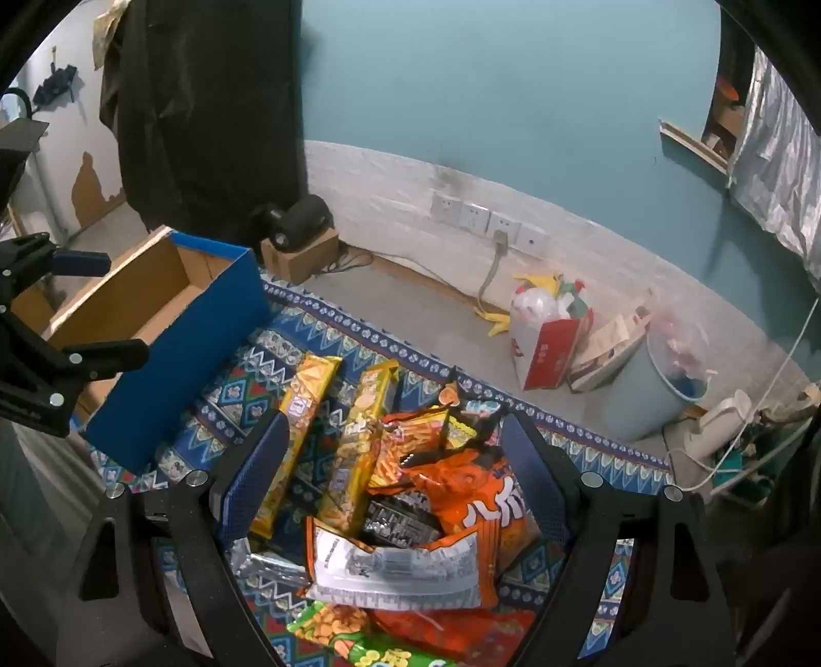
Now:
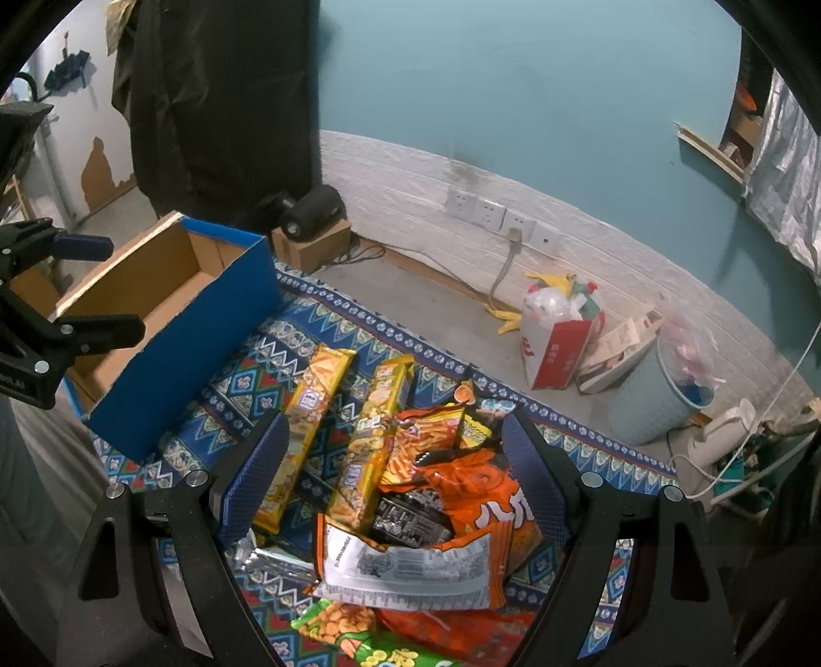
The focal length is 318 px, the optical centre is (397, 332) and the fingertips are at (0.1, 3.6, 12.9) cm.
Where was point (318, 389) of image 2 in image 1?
[305, 396]
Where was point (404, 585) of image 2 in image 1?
[393, 585]
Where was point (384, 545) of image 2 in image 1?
[372, 546]
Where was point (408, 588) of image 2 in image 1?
[398, 588]
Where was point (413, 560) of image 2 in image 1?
[401, 560]
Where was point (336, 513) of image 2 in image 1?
[326, 517]
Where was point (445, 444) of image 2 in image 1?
[430, 446]
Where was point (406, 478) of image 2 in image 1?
[393, 481]
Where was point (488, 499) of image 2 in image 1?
[474, 499]
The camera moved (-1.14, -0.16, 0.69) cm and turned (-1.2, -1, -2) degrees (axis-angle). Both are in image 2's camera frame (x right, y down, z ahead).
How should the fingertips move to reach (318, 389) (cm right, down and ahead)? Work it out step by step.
Match in image 1: (305, 396)
Lens distortion: small
Without the rotation = (305, 396) rotated by (1.2, 1, 2) degrees = (309, 386)
Shift in x = 309 − 318 = -9 px, too small to triangulate
Depth ≈ 32.9 cm
Right of the camera ≈ -8.5 cm
Down from the camera ≈ 6.1 cm
From the fingertips = (right, down, depth) − fingertips = (-8.5, 6.1, 32.9) − (0.1, 3.6, 12.9) = (-8.6, 2.5, 20.0) cm
Between the fingers? no
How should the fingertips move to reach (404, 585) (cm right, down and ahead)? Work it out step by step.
Match in image 1: (393, 585)
Lens distortion: too large to triangulate
Depth ≈ 17.4 cm
Right of the camera ≈ 0.5 cm
Down from the camera ≈ 18.1 cm
From the fingertips = (right, down, depth) − fingertips = (0.5, 18.1, 17.4) − (0.1, 3.6, 12.9) = (0.4, 14.5, 4.5) cm
Between the fingers? no
